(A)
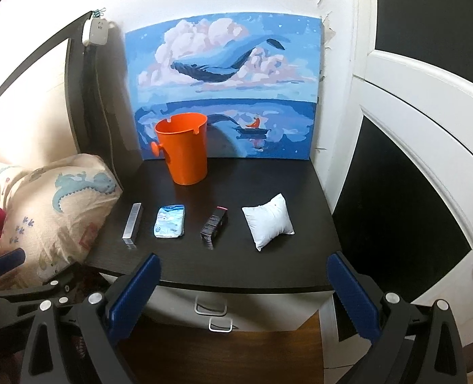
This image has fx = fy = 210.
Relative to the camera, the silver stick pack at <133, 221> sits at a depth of thirty-eight centimetres.
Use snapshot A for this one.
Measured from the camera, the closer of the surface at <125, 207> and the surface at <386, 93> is the surface at <386, 93>.
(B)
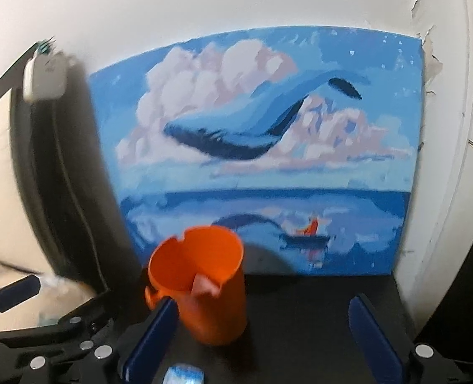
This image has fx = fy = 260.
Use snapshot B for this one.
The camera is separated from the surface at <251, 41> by twenty-nine centimetres.
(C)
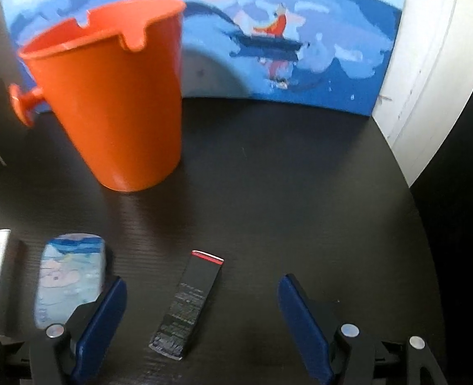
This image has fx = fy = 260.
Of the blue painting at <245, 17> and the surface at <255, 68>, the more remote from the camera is the surface at <255, 68>.
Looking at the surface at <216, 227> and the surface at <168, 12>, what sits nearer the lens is the surface at <168, 12>.
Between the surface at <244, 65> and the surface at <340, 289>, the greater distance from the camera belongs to the surface at <244, 65>.
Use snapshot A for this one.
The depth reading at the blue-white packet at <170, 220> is forty centimetres.
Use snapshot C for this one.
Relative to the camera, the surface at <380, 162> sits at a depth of twenty-seven centimetres.
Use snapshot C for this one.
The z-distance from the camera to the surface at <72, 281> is fifteen centimetres.
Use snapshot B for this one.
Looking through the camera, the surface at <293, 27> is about twenty-seven centimetres away.
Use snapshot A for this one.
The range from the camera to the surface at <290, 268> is thirty-two centimetres.
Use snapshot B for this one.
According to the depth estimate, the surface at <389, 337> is seven centimetres from the camera.
